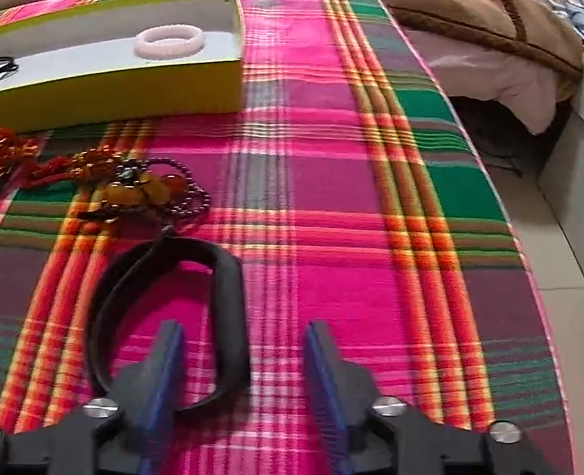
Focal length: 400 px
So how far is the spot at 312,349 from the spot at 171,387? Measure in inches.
1.6

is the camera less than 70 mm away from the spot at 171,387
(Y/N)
N

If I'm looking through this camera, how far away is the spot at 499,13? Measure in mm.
701

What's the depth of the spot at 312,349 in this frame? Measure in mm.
110

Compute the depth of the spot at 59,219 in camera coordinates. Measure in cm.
15.7

